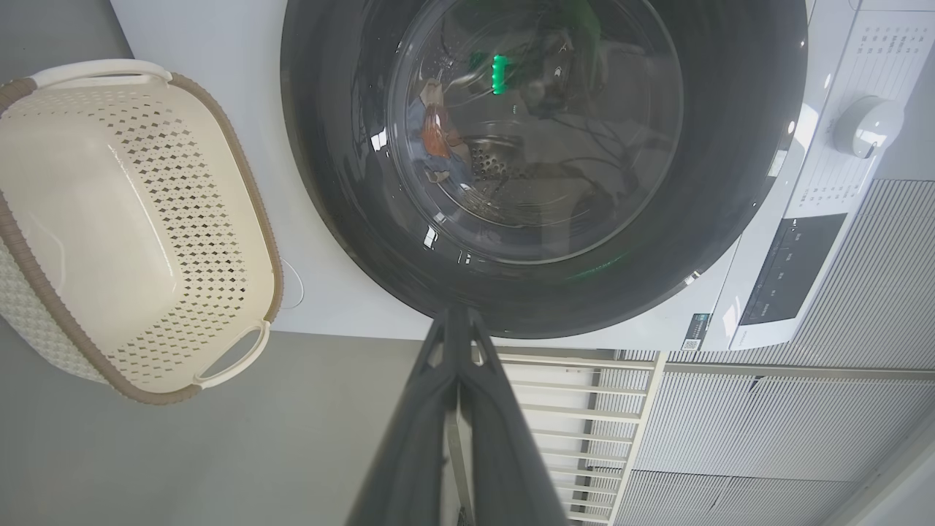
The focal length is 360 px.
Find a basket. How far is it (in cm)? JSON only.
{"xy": [141, 272], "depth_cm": 42.6}
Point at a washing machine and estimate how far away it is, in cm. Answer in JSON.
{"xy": [579, 165], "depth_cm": 38.7}
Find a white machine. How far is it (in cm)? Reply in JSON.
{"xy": [738, 309], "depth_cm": 43.5}
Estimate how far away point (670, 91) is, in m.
0.319
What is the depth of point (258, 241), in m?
0.455
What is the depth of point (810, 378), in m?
0.668
